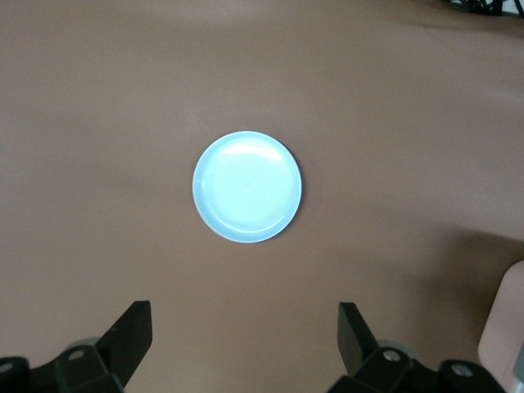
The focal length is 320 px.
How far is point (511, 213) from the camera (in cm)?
47.3
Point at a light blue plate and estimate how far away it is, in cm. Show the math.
Pixel: (246, 178)
Endpoints: (198, 162), (296, 211)
Apparent size = √((296 − 198)² + (211 − 162)²) = 110 px
Actual size ≈ 18.6 cm
Depth = focal length × actual size ÷ apparent size = 320 × 18.6 ÷ 110 = 54.1 cm
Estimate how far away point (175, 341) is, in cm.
59.8
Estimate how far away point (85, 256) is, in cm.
61.8
